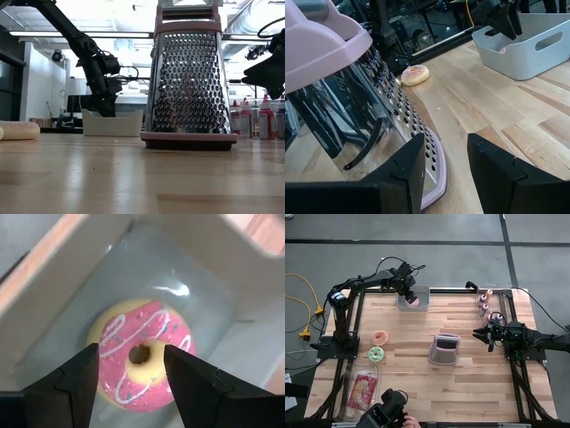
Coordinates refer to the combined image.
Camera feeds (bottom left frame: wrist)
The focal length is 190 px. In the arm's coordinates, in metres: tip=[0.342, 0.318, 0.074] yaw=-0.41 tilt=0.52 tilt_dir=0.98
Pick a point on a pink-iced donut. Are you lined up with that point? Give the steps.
Pink-iced donut: pixel (139, 355)
Where the gripper would land: (127, 356)
Offset right in the image ≈ 0.009 m
Offset up in the image ≈ 0.000 m
Image right, in the arm's axes = (cos(yaw), sin(yaw)) = (cos(-0.41), sin(-0.41)) = (0.917, -0.399)
Image up, in the arm's axes = (-sin(yaw), cos(yaw)) = (0.399, 0.917)
Move = offset right × image right + offset up × image up = 0.009 × (0.917, -0.399) + 0.000 × (0.399, 0.917) = (0.008, -0.004) m
New position = tip + move = (0.342, 0.318) + (0.008, -0.004) = (0.350, 0.314) m
Length of the move = √(0.008² + (-0.004)²) = 0.009 m
Lined up (within 0.02 m)? 0.009 < 0.02, so yes
